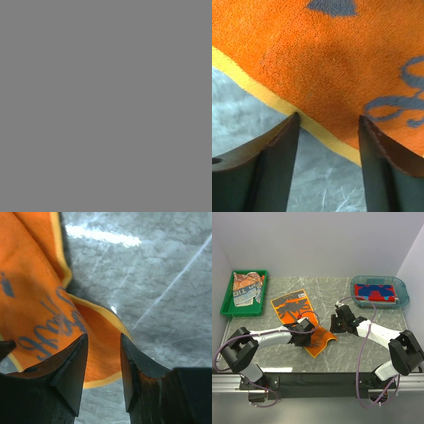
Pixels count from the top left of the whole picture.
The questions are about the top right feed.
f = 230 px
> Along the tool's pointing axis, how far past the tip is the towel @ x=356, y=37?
1.0in
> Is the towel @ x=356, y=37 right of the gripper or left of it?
right
